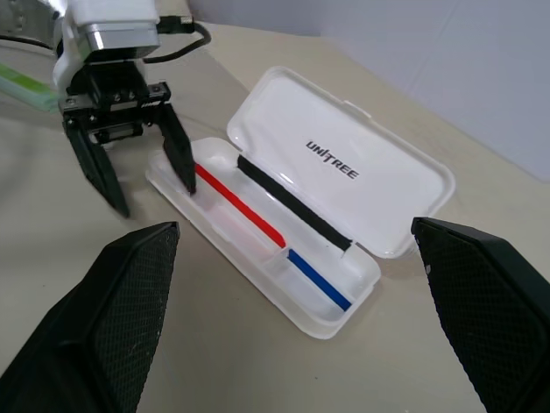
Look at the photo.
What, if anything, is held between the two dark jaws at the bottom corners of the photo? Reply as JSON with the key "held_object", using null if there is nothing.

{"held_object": null}

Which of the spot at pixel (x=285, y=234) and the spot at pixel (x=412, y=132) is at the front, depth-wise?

The spot at pixel (x=285, y=234).

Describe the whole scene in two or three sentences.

An open case with coloured strips inside lies on a flat, pale surface, and its lid has the word UNITREE on it. A second robotic gripper reaches in from the upper left, close to one end of the case. Two dark, textured jaws frame the bottom corners of the view.

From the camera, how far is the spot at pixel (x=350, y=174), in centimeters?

27.9 centimeters.

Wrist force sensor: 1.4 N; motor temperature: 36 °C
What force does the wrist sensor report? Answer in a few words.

1.4 N

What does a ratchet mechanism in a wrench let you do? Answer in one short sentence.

It lets you keep turning a fastener in one direction without lifting the wrench off to reset it.

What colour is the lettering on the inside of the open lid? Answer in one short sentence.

The lettering is black.

